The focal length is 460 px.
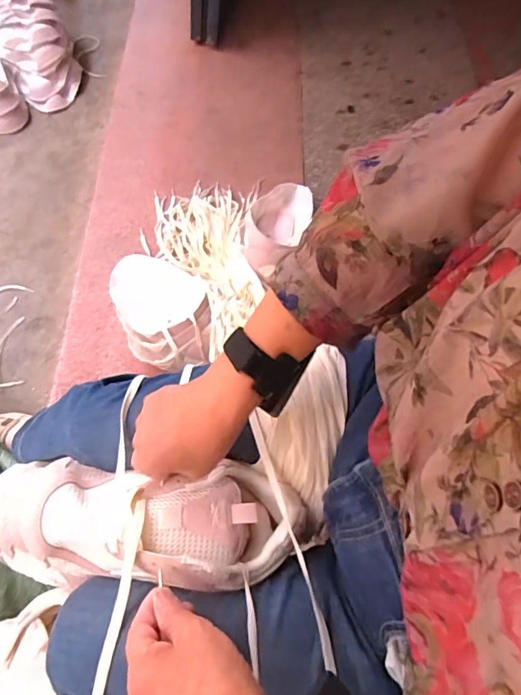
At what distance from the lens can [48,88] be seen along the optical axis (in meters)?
1.147

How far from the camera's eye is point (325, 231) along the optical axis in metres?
0.311

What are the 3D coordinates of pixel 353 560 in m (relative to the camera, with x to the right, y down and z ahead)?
(0.063, 0.146, 0.345)

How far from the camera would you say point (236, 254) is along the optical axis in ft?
3.291

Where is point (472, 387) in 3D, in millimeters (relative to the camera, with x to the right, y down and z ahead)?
(97, 16, 225)

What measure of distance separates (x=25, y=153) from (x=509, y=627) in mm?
1305

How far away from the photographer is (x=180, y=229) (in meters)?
1.035

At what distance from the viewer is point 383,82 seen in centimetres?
136.0

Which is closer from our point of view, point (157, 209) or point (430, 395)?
point (430, 395)

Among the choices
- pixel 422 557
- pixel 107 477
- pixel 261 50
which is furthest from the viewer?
pixel 261 50

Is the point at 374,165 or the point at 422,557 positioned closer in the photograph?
the point at 422,557

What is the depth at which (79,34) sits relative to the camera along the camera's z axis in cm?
125.0

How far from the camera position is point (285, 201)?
3.469ft

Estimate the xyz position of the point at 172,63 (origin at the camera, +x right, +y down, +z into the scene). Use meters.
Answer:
(-0.254, -0.814, 1.227)

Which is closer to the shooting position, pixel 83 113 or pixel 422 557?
pixel 422 557

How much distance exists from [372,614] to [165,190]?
3.230ft

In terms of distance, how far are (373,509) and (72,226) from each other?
3.121ft

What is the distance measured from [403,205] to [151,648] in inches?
12.44

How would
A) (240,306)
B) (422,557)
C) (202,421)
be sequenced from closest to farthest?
(422,557) → (202,421) → (240,306)

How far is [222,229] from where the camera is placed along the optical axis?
41.12 inches

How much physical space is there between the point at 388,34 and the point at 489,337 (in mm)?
1619

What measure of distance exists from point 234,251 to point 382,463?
75.0cm

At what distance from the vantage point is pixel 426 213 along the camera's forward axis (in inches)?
10.27
